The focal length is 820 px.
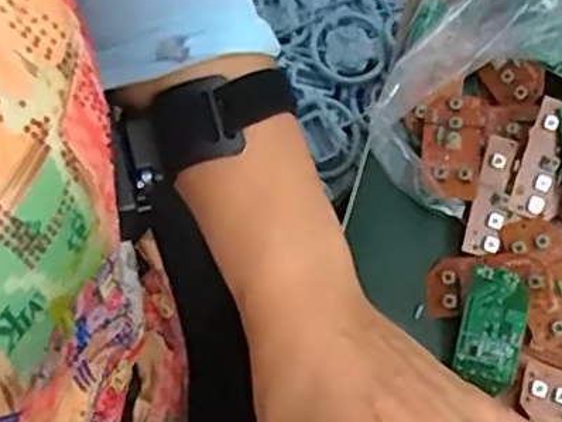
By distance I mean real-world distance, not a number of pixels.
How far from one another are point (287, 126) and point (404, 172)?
0.083 metres

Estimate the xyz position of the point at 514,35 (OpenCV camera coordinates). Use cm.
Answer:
(11.9, -8.9, 40.3)

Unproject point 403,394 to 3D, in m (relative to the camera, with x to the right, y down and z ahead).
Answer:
(0.048, 0.071, 0.321)

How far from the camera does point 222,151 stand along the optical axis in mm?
341

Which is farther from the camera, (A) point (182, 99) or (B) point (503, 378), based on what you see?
(B) point (503, 378)

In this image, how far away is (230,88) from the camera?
348 millimetres

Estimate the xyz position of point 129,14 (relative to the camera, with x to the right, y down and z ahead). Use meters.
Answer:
(-0.063, -0.082, 0.340)

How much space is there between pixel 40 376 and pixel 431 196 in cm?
21.4

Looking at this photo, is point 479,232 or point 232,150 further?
point 479,232

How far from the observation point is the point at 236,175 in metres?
0.341

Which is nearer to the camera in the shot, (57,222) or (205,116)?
(57,222)

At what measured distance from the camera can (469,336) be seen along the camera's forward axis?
1.274 feet

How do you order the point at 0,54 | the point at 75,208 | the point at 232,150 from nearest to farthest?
the point at 0,54, the point at 75,208, the point at 232,150

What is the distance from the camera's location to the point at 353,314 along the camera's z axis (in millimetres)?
340

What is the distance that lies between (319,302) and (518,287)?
0.360ft

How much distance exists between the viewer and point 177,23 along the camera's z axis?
342 mm

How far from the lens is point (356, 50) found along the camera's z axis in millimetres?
1075

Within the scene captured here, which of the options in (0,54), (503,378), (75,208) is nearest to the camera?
(0,54)

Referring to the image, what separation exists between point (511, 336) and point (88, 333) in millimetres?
196

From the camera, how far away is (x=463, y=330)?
0.389 m

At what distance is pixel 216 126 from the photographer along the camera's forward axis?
0.340 metres

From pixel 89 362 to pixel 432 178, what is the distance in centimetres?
18.8
